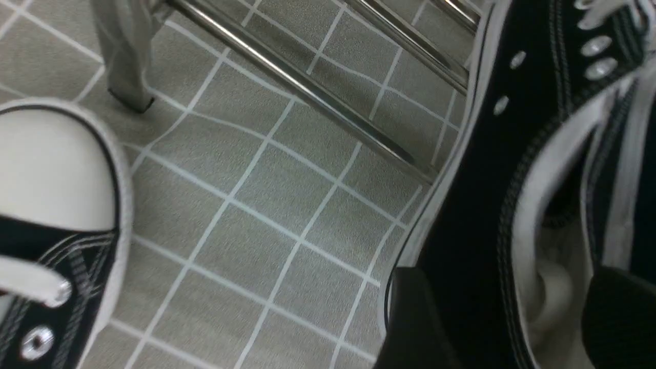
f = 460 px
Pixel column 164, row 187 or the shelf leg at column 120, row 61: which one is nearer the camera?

shelf leg at column 120, row 61

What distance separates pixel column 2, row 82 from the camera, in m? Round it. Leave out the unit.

0.23

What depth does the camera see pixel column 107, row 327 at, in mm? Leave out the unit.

223

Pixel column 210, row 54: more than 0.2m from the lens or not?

yep

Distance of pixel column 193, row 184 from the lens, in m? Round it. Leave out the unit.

0.25

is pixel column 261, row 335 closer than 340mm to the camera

yep

